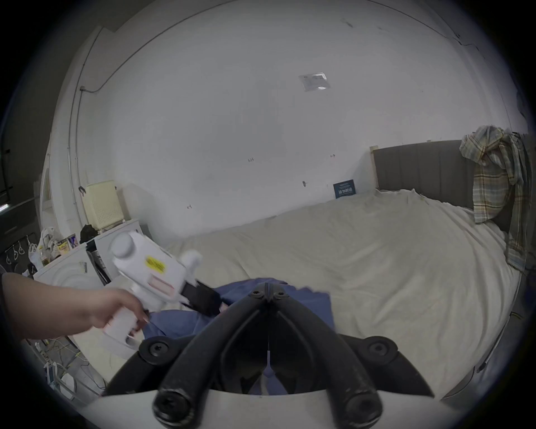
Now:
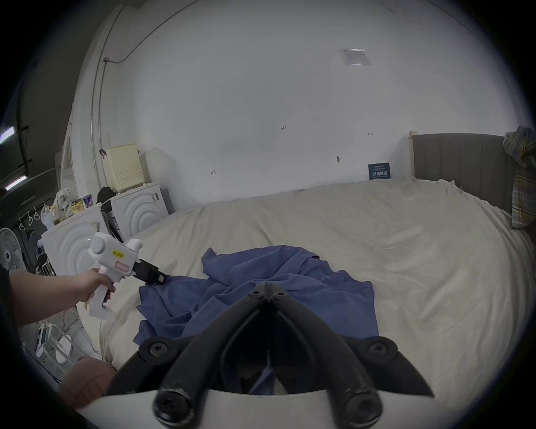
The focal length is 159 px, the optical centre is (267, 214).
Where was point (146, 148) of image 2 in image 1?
[123, 184]
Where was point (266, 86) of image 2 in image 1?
[232, 120]
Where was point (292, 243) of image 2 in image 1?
[264, 273]
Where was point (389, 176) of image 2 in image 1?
[354, 192]
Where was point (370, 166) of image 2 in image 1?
[335, 185]
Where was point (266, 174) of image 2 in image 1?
[239, 205]
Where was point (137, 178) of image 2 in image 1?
[116, 215]
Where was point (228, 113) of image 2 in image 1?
[199, 149]
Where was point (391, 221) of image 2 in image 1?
[350, 242]
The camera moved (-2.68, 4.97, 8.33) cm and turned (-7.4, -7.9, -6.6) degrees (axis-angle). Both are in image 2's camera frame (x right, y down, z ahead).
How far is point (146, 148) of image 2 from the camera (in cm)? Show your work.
In image 1: (123, 184)
Lens distortion: too large to triangulate
Estimated depth ≈ 133.9 cm
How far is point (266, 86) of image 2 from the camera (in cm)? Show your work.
In image 1: (232, 120)
Lens distortion: too large to triangulate
Estimated depth ≈ 90.5 cm
